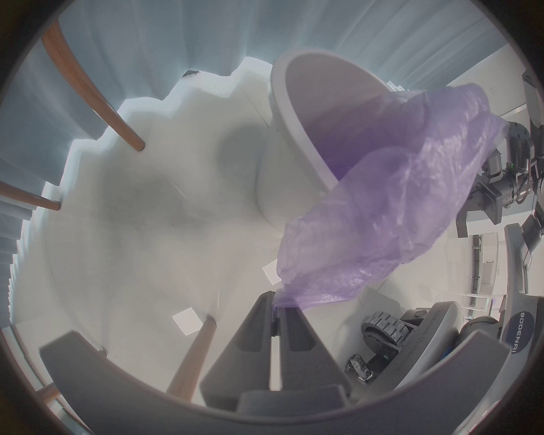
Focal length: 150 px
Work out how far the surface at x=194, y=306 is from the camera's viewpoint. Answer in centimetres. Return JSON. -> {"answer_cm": 25.1}
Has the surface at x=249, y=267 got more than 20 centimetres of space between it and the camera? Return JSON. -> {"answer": true}
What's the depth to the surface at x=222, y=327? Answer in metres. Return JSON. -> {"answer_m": 0.254}
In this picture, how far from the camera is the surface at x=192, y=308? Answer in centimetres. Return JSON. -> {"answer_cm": 24.9}
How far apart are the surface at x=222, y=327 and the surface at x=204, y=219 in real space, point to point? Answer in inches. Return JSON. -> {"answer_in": 9.1}
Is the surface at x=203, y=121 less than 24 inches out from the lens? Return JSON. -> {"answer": true}
